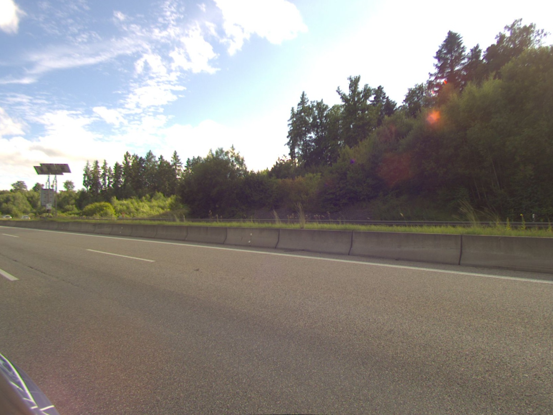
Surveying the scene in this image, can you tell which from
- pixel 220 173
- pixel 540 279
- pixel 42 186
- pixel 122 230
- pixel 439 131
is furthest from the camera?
pixel 220 173

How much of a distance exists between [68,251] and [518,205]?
1157 inches

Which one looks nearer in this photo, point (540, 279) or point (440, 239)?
point (540, 279)

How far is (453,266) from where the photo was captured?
29.3 ft

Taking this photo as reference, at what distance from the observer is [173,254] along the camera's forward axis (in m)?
13.2

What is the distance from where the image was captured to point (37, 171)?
4288 cm

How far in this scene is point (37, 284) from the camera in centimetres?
788

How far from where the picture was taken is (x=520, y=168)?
24.8 meters

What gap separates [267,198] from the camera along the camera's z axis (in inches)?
1991

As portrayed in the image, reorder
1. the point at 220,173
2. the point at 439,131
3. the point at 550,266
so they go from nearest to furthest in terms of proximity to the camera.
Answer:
the point at 550,266 → the point at 439,131 → the point at 220,173

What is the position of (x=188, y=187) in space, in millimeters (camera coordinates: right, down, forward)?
(-14707, -3210, 58435)

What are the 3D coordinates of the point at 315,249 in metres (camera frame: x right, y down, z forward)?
(1.43, 1.48, 12.56)

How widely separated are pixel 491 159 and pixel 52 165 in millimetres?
44607

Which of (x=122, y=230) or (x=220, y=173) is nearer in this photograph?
(x=122, y=230)

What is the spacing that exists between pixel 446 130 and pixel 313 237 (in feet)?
75.3

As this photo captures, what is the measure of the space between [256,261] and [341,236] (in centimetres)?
323

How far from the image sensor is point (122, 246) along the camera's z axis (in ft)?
56.4

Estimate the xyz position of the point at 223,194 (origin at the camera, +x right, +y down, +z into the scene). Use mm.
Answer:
(-8478, -2024, 55646)

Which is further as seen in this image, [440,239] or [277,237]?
[277,237]

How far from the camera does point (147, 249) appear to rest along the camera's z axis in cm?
1524

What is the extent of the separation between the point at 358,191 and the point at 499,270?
101ft

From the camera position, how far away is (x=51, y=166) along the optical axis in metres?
40.4

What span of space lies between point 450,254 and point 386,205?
1112 inches
